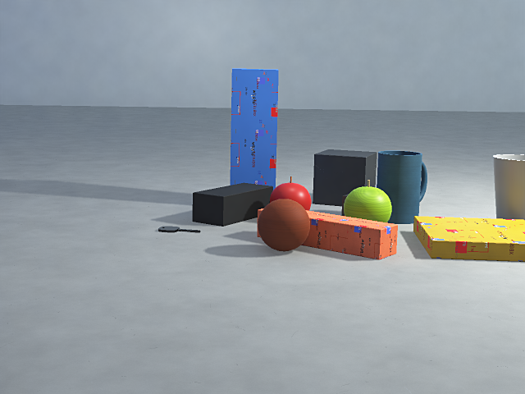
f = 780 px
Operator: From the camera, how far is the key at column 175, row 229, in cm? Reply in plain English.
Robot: Roughly 108.9 cm from the viewpoint.
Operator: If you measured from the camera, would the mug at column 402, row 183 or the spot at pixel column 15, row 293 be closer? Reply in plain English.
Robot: I'd say the spot at pixel column 15, row 293.
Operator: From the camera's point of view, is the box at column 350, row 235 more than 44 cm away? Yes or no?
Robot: yes
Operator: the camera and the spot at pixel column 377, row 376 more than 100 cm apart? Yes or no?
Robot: no
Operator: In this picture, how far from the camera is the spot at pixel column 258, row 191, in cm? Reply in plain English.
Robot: Close to 120.2 cm.
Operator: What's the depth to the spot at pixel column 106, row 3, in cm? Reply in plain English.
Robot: Somewhere near 426.8 cm.
